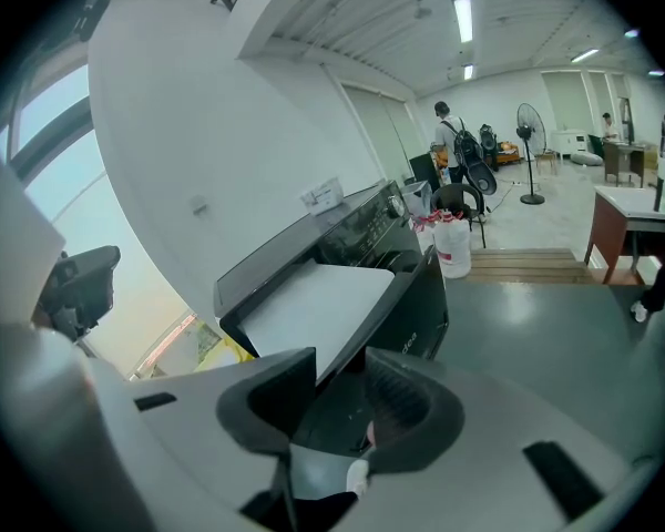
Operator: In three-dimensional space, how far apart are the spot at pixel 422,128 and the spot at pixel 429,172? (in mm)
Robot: Approx. 2246 millimetres.
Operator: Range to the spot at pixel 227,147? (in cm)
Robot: Approx. 83.1 centimetres.
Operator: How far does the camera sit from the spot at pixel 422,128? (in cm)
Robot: Approx. 318.2 centimetres.
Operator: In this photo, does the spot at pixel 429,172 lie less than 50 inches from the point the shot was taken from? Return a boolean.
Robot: False
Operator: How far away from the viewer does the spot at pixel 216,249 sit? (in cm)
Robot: Approx. 84.8 centimetres.
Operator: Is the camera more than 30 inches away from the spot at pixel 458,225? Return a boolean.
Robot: True
